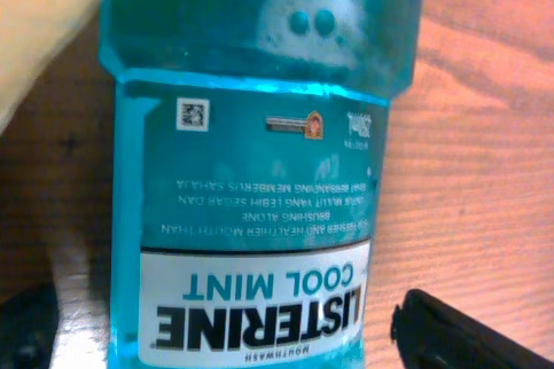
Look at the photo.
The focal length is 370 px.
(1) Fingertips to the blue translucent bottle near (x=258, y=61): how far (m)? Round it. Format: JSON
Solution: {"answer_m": 0.06}
